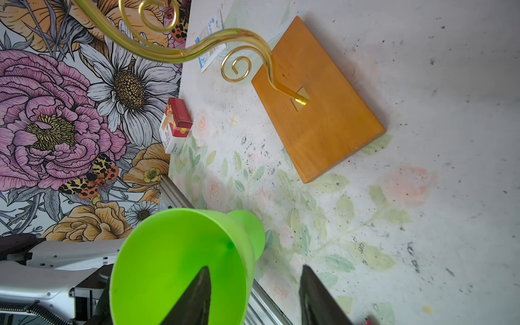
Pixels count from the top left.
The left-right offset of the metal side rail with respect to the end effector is 0.017 metres to the right.
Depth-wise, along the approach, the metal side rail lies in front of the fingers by 0.149 metres.
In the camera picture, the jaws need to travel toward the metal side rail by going down.
